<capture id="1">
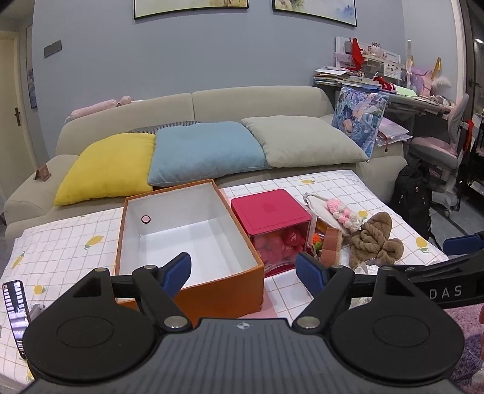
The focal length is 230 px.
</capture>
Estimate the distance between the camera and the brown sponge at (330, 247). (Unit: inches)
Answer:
14.5 in
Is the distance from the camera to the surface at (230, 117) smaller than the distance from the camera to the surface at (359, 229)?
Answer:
nope
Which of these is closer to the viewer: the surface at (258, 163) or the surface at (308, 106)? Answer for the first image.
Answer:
the surface at (258, 163)
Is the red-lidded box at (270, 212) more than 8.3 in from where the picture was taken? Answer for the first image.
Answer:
yep
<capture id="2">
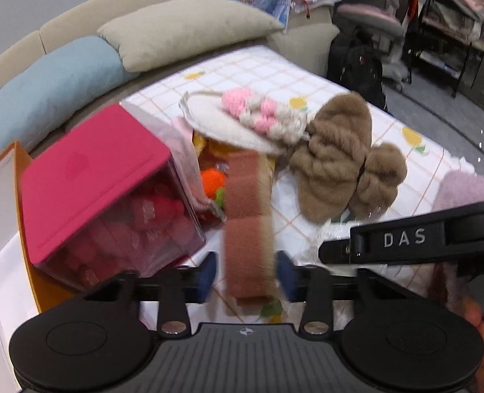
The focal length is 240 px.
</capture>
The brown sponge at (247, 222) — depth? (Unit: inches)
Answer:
6.2 in
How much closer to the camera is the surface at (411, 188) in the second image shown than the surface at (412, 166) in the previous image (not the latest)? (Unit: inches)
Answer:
25.8 in
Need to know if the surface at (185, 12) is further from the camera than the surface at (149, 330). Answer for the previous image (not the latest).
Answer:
yep
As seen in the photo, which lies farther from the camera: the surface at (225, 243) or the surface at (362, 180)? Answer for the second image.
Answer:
the surface at (362, 180)
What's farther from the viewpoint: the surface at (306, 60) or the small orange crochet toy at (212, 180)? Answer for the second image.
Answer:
the surface at (306, 60)
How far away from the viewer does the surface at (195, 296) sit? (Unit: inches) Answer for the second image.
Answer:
3.6 in
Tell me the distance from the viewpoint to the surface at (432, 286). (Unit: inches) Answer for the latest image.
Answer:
6.5 in
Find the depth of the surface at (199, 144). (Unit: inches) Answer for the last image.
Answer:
8.9 in
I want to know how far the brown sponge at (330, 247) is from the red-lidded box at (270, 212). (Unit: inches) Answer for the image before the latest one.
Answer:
4.9 in
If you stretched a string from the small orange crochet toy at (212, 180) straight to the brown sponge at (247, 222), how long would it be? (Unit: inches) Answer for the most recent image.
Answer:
3.1 in
